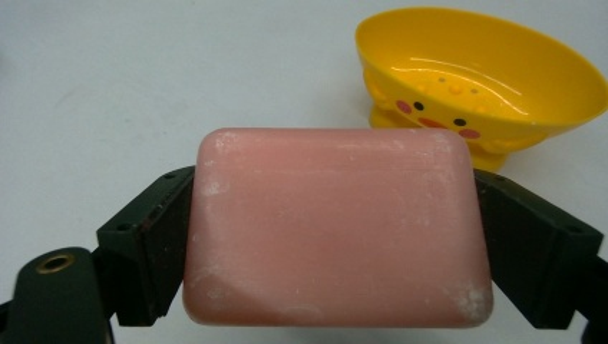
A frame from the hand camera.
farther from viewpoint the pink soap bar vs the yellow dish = the yellow dish
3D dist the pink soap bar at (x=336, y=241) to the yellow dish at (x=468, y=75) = 170 millimetres
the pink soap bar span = 73 millimetres
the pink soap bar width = 50 millimetres
